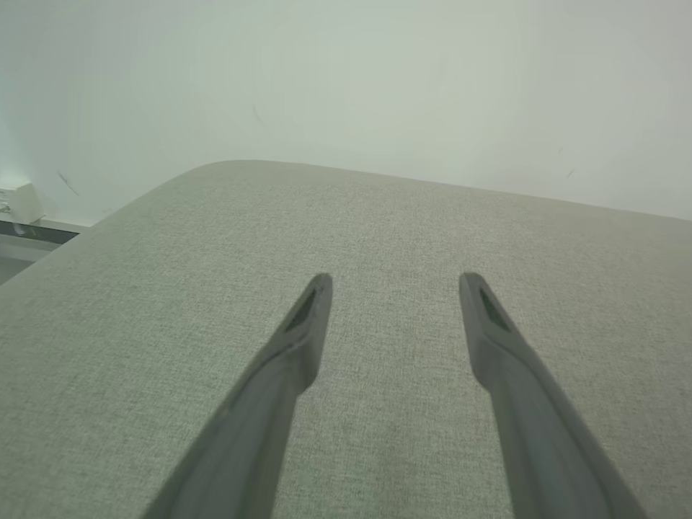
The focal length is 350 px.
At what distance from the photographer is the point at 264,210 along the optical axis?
0.374 metres

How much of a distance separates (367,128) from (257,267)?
1.452 feet

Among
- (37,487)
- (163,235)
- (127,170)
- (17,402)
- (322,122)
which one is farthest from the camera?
(127,170)

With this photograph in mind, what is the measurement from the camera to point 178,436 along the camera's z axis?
18.6 cm

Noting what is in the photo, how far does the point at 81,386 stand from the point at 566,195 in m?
0.722

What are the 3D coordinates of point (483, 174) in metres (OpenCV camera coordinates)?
(0.257, -0.159, 0.634)

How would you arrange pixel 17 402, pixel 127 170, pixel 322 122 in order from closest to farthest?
pixel 17 402 → pixel 322 122 → pixel 127 170

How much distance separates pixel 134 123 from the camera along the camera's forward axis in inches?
29.04

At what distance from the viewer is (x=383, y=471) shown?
0.170 metres

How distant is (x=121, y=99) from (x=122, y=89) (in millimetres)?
21

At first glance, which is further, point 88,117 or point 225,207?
point 88,117

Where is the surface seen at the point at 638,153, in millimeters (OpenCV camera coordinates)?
(513, -190, 553)

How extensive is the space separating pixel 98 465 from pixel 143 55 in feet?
2.347

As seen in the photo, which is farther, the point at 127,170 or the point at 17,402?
the point at 127,170

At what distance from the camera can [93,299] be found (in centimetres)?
26.7

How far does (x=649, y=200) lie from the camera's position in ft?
1.917

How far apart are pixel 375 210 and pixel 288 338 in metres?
0.297

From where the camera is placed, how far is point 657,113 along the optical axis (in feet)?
1.702

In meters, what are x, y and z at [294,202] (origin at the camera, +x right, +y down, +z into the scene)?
(-0.053, -0.061, 0.389)

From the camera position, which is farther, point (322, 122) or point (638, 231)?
point (322, 122)

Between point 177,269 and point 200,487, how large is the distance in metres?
0.261

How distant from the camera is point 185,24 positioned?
2.060ft

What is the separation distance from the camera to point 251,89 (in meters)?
0.656
